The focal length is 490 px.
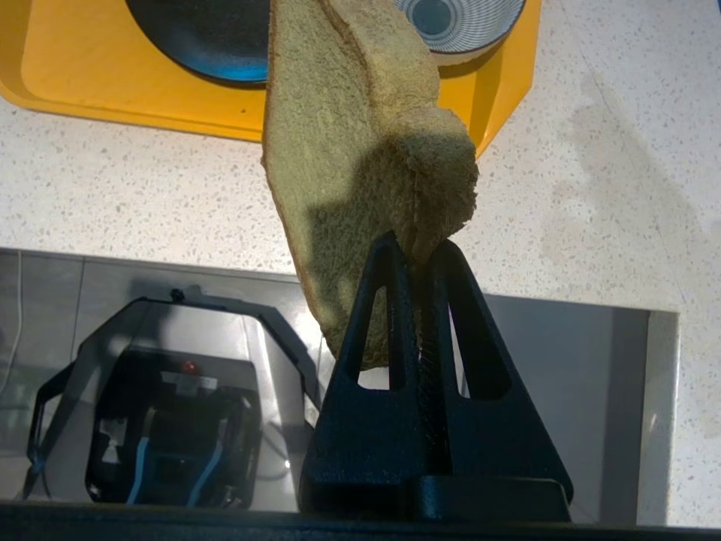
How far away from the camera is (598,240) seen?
39.2 cm

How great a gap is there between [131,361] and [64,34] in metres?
0.713

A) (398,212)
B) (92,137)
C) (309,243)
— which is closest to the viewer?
(398,212)

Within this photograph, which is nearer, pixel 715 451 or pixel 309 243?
pixel 309 243

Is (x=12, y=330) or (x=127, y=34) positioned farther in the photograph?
(x=12, y=330)

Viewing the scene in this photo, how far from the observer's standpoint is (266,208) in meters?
0.383

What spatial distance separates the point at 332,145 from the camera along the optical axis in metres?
0.160

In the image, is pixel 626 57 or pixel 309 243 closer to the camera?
pixel 309 243

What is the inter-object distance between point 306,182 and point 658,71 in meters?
0.377

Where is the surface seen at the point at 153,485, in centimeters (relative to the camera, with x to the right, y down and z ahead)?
(-39.3, 40.9, 92.2)

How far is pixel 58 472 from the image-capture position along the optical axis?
0.893 metres

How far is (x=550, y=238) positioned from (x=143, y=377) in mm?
840

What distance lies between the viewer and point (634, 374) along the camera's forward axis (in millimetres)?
473

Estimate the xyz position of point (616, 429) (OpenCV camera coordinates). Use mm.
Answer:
(264, 164, 496)

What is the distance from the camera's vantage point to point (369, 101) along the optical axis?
0.133m

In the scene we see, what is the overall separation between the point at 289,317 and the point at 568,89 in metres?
0.917

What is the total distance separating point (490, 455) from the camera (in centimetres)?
7.6

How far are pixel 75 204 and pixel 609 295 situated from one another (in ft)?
1.405

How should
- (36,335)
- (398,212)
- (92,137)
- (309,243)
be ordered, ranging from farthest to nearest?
(36,335)
(92,137)
(309,243)
(398,212)

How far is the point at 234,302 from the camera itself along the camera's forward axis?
119.1cm

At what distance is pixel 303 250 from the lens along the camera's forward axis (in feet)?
0.613

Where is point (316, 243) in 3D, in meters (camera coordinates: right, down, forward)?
(-0.016, -0.010, 0.179)

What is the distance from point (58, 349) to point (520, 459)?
135.2cm
